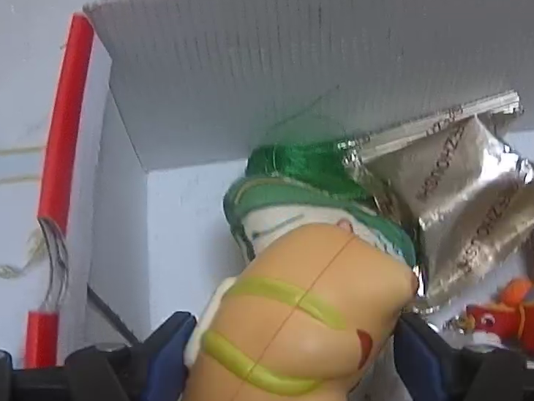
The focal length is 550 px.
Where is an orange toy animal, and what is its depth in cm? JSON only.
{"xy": [296, 329], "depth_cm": 11.7}
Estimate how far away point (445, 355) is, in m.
0.103
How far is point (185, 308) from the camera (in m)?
0.235
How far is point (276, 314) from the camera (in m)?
0.119
